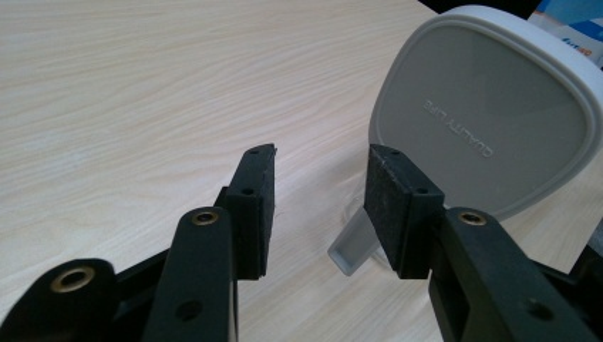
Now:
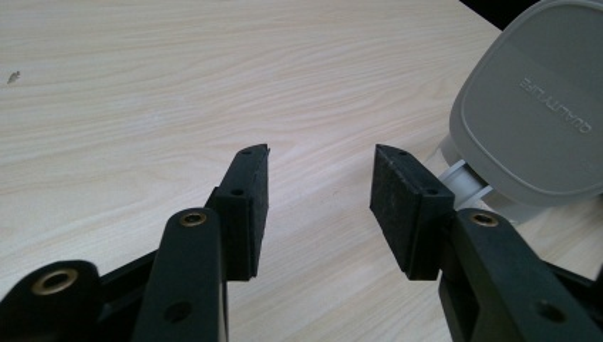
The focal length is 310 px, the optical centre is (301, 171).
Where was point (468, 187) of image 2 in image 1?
hidden
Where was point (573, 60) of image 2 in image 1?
[466, 82]
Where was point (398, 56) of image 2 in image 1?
[344, 57]
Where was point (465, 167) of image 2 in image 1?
hidden
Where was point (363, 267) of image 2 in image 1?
[308, 293]
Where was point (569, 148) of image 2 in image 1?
[477, 172]
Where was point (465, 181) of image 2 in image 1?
hidden
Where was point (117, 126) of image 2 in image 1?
[30, 171]
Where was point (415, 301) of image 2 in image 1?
[365, 322]
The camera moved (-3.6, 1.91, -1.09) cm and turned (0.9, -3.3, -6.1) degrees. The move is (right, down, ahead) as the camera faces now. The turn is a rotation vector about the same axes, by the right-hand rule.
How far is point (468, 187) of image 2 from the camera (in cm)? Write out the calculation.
In image 1: hidden, so can't triangulate
Depth by eye ≈ 16.9 cm
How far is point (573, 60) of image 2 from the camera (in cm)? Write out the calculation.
In image 1: (466, 82)
Lens distortion: small
Without the rotation = (466, 82) rotated by (-0.9, 3.3, 6.1) degrees = (498, 104)
Parallax in x = 498 − 573 = -75 px
Pixels from centre = 498 − 301 = 197 px
Depth = (focal length × move right − pixels from centre × move ahead) ÷ parallax = (310 × (-3.6) − 197 × (-1.09)) ÷ (-75) = (-1116 − (-214.73)) ÷ (-75) = -901.27 ÷ (-75) = 12.0 cm
